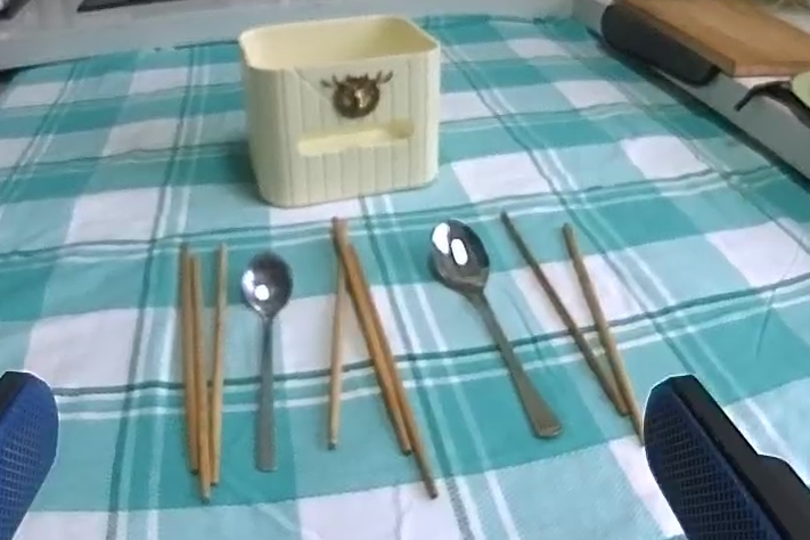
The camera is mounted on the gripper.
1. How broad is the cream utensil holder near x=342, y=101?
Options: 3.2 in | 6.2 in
6.2 in
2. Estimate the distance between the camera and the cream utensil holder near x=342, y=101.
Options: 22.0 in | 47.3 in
22.0 in
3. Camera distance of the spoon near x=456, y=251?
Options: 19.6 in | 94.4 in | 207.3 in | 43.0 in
19.6 in
